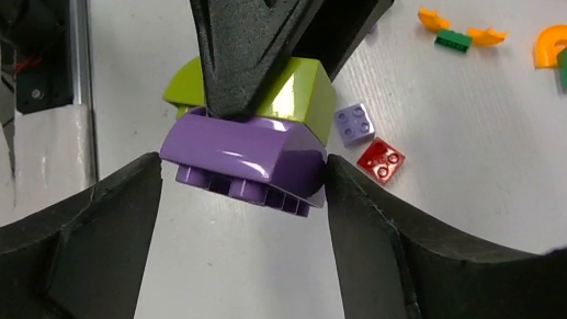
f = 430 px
If you set aside whichever of the lime-yellow lego seen at x=299, y=97 and the purple brick seen at x=353, y=123 is farther from the camera, is the purple brick seen at x=353, y=123 what remains? -> No.
Listing them left to right as the camera sees them, which should I name first, the lime-yellow lego seen at x=299, y=97 or the orange arch seen at x=558, y=36? -> The lime-yellow lego.
If you convert top-origin pixel y to y-up coordinates using y' = height - y, which has the smaller y', the lime-yellow lego seen at x=299, y=97 or the orange arch seen at x=558, y=36? -> The lime-yellow lego.
If the picture loses rows of pixels from its top, does the lime-yellow lego seen at x=299, y=97 outlast the orange arch seen at x=558, y=36? -> Yes.
Slicing the image top to bottom at a point between the lime-yellow lego seen at x=299, y=97 and the orange arch seen at x=558, y=36, would the lime-yellow lego seen at x=299, y=97 be in the left or right half? -> Left.
